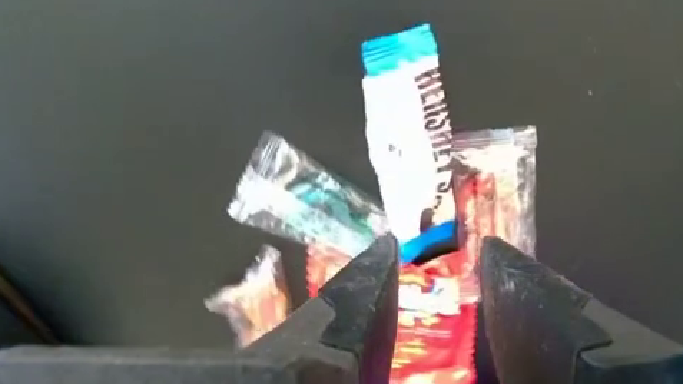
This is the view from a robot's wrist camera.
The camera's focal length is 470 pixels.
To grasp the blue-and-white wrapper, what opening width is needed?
1.4 inches
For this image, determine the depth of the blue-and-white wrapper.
7.2 inches
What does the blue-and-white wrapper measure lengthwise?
3.2 inches
